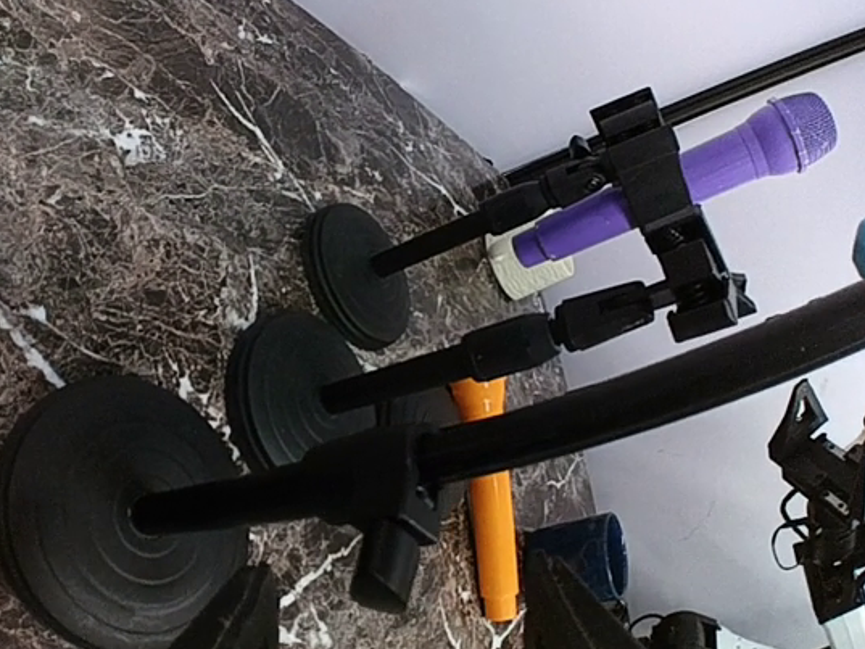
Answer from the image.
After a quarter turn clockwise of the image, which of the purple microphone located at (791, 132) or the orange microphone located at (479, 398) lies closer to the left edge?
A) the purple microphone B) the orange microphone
B
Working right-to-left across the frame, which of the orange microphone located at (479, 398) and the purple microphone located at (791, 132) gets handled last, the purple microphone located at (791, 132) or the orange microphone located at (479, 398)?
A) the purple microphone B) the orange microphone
B
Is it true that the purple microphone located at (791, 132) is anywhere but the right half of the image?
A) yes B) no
B
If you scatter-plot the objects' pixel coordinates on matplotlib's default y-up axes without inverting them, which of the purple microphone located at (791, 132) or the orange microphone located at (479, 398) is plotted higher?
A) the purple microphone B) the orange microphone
B
